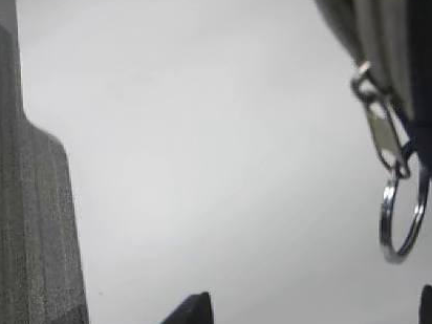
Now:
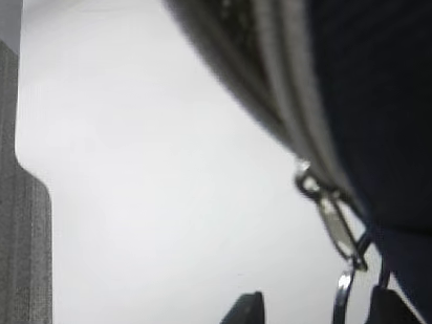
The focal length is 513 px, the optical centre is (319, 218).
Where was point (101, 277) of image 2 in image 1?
[127, 226]
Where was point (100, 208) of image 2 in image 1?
[118, 161]
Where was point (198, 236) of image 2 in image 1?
[221, 182]
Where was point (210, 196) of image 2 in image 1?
[228, 144]
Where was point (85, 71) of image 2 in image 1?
[87, 31]
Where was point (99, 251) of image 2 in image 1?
[122, 202]
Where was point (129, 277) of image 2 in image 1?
[156, 224]
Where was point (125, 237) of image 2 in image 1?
[147, 187]
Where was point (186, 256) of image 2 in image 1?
[210, 201]
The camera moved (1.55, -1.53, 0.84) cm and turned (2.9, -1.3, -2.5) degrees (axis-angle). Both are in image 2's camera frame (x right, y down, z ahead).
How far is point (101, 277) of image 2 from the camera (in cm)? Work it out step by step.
In image 1: (127, 226)
Lens distortion: small
Without the rotation = (127, 226) rotated by (-2.9, 1.3, 2.5) degrees = (139, 244)
Disparity in x = 139 - 101 = 38 px
Pixels from centre = 139 - 319 = -180 px
Depth = (focal length * move right - pixels from centre * move ahead) / disparity = (513 * 1.55 - (-180) * 0.84) / 38 = (795.15 - (-151.2)) / 38 = 946.35 / 38 = 24.9 cm
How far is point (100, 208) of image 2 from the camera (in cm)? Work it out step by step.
In image 1: (118, 161)
Lens distortion: small
Without the rotation = (118, 161) rotated by (-2.9, 1.3, 2.5) degrees = (134, 179)
Disparity in x = 134 - 100 = 34 px
Pixels from centre = 134 - 319 = -185 px
Depth = (focal length * move right - pixels from centre * move ahead) / disparity = (513 * 1.55 - (-185) * 0.84) / 34 = (795.15 - (-155.4)) / 34 = 950.55 / 34 = 28.0 cm
